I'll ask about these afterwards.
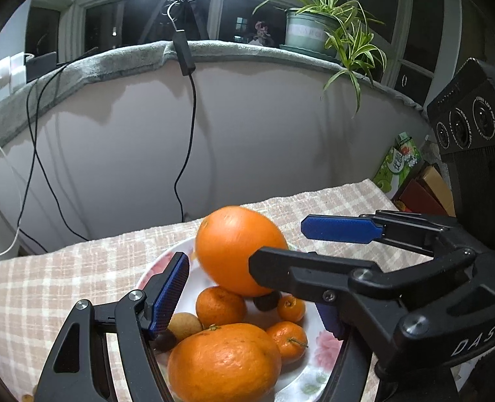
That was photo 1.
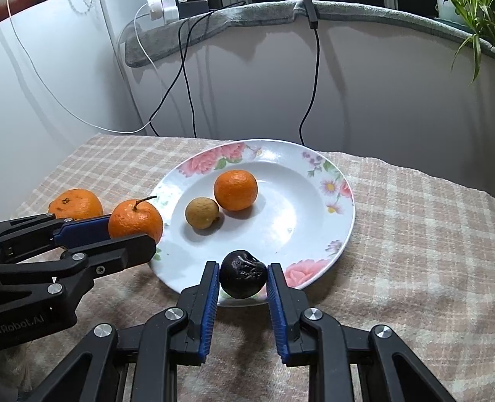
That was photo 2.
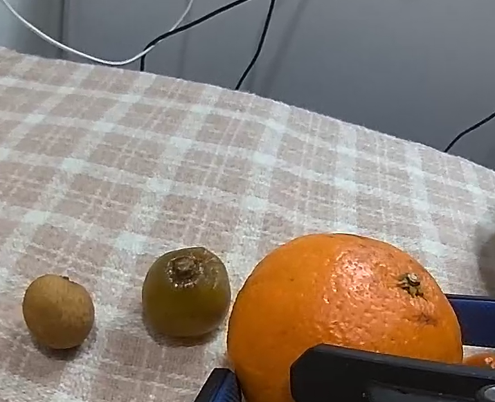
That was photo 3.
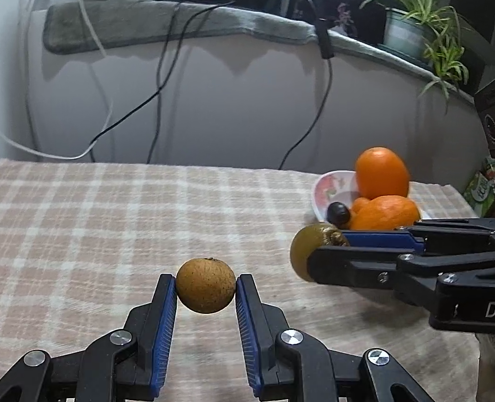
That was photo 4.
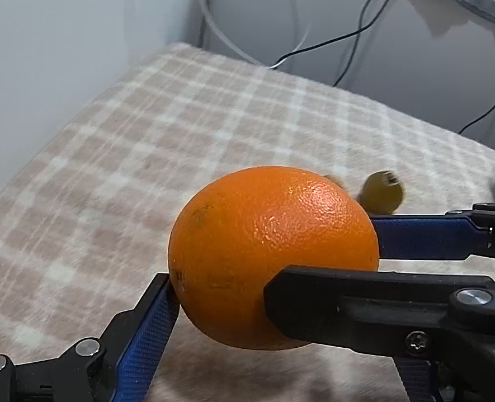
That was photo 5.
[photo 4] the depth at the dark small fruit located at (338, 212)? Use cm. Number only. 27.2
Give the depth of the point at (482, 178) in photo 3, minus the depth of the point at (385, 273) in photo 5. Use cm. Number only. 21.9
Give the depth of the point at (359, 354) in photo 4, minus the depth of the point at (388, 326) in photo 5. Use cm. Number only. 13.7
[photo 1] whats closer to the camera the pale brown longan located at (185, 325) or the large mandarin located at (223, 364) large mandarin
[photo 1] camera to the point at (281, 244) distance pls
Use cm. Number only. 13.9
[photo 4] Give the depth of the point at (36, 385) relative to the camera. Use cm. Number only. 4.6
